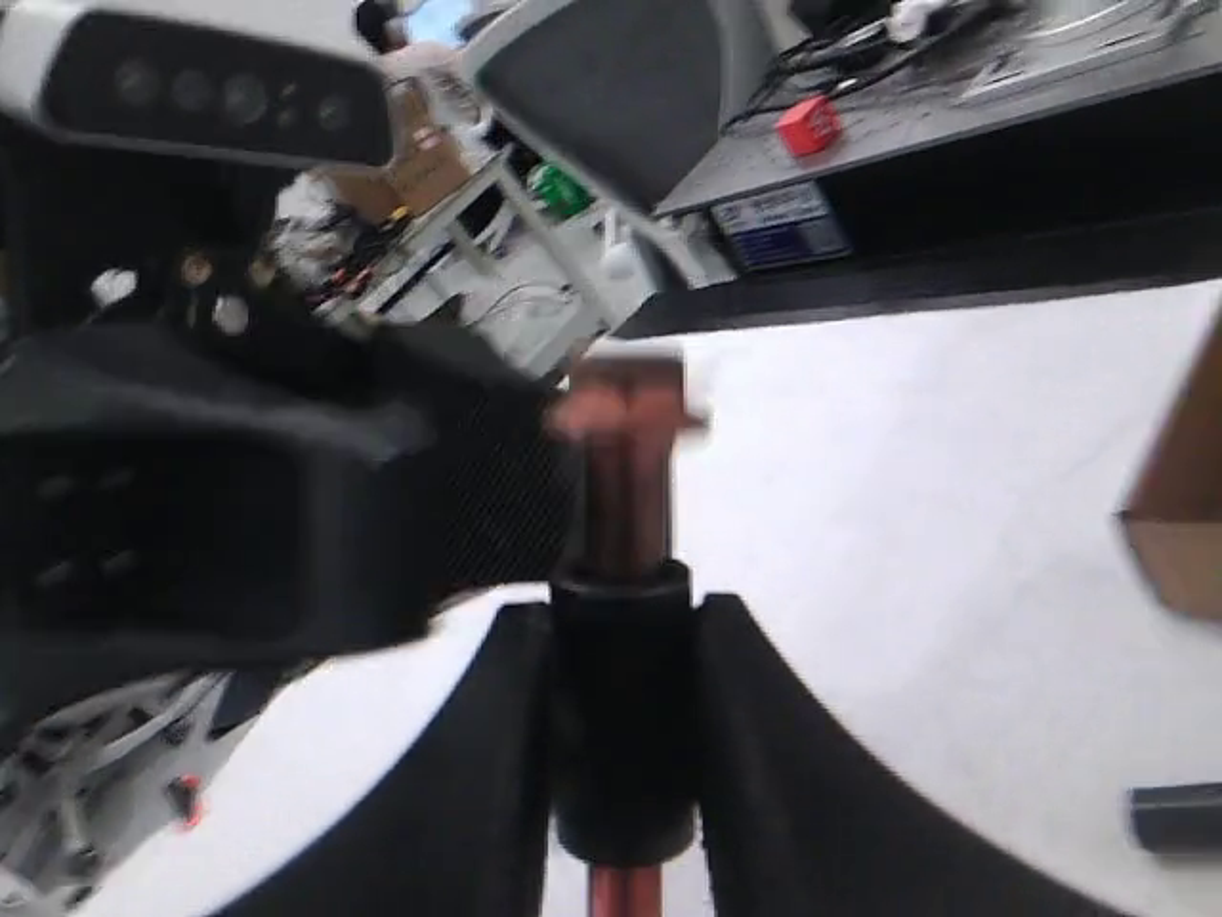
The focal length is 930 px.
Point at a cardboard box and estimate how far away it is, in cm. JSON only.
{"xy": [426, 172], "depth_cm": 261.2}
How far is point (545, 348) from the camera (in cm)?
279.0
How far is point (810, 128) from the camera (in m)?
0.703
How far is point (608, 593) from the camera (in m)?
0.108
